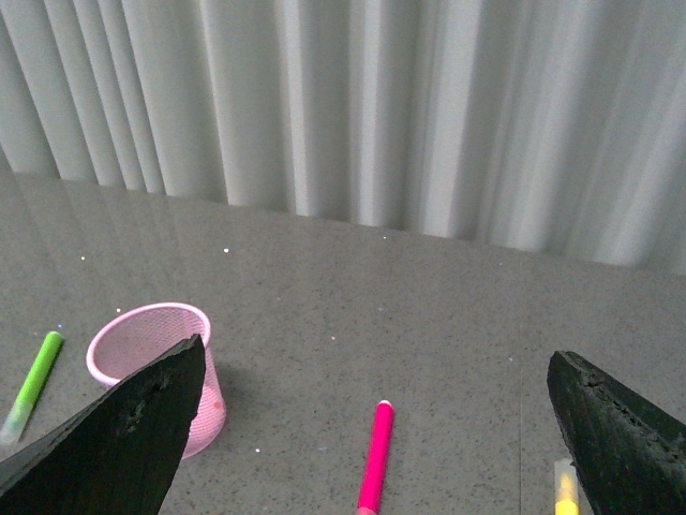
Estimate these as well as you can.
(1) Moving leftward in the image from the cup @ (206, 418), is the gripper heading toward or away from the pink pen @ (376, 457)?
Solution: away from
(2) If a vertical crop line were drawn between the pink pen @ (376, 457) and the cup @ (206, 418), which side, left or right, should you keep to retain the pink pen @ (376, 457)?
Solution: right
